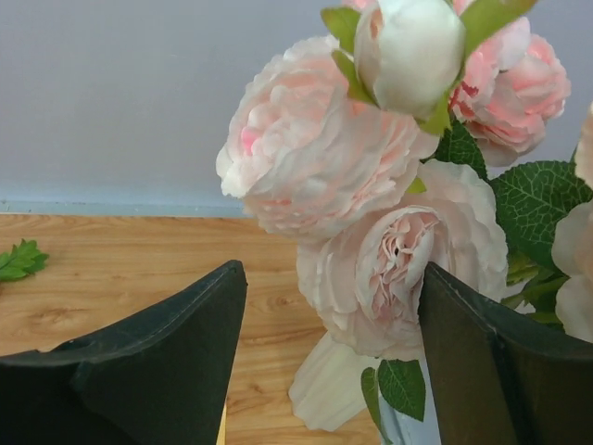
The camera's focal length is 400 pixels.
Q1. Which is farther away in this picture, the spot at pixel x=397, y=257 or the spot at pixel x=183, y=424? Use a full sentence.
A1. In terms of distance to the camera, between the spot at pixel x=397, y=257 and the spot at pixel x=183, y=424 the larger belongs to the spot at pixel x=397, y=257.

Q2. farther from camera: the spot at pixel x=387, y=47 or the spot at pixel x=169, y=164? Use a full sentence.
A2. Of the pair the spot at pixel x=387, y=47 and the spot at pixel x=169, y=164, the one farther out is the spot at pixel x=169, y=164.

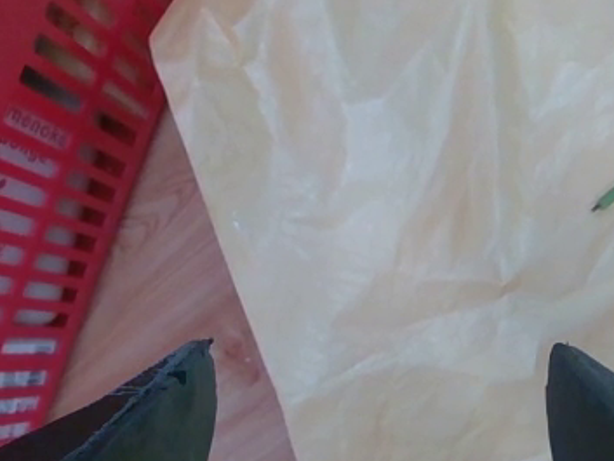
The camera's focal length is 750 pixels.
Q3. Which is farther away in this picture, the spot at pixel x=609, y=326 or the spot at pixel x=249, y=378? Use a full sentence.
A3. In terms of distance to the camera, between the spot at pixel x=609, y=326 and the spot at pixel x=249, y=378 the larger belongs to the spot at pixel x=249, y=378.

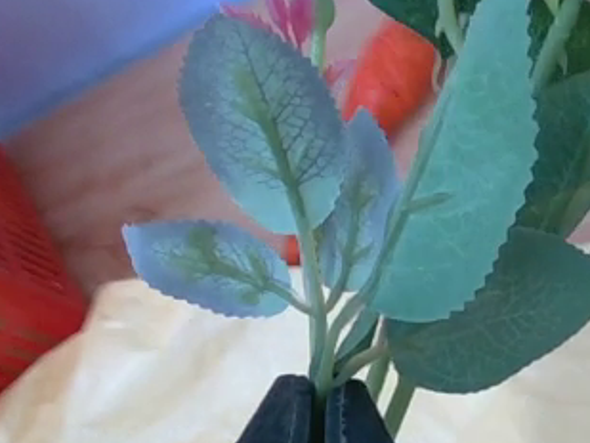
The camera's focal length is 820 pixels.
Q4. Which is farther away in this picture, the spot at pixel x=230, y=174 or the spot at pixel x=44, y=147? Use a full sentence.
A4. In terms of distance to the camera, between the spot at pixel x=230, y=174 and the spot at pixel x=44, y=147 the larger belongs to the spot at pixel x=44, y=147.

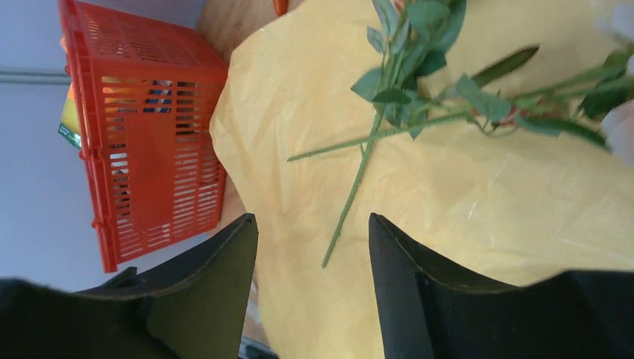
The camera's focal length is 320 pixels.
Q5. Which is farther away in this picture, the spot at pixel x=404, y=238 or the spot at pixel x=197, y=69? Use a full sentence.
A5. In terms of distance to the camera, between the spot at pixel x=404, y=238 and the spot at pixel x=197, y=69 the larger belongs to the spot at pixel x=197, y=69.

